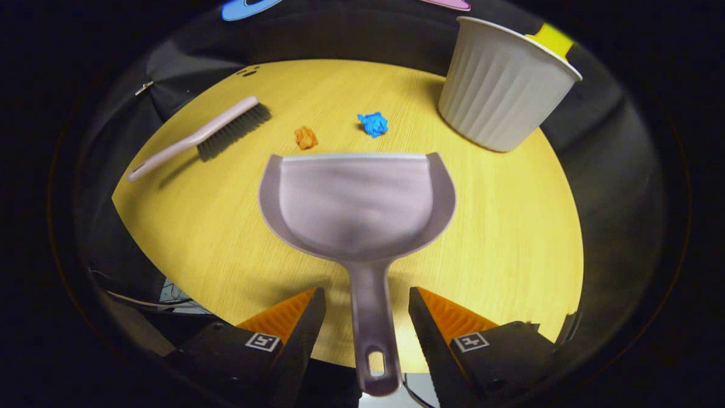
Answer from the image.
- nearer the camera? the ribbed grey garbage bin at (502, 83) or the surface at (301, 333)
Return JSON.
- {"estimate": "surface at (301, 333)"}
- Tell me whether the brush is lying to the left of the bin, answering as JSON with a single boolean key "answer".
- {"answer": true}
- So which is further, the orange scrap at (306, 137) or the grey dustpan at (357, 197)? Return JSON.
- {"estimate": "orange scrap"}
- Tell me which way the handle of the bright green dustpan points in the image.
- The dustpan is a greyish lilac rather than bright green, and its handle points toward the bottom of the image.
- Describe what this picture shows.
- A wide-angle view past two gripper fingers shows a lilac dustpan above a yellow wooden tabletop, with a small brush, an orange and a blue crumpled scrap, and a ribbed pale bin with something yellow at its rim.
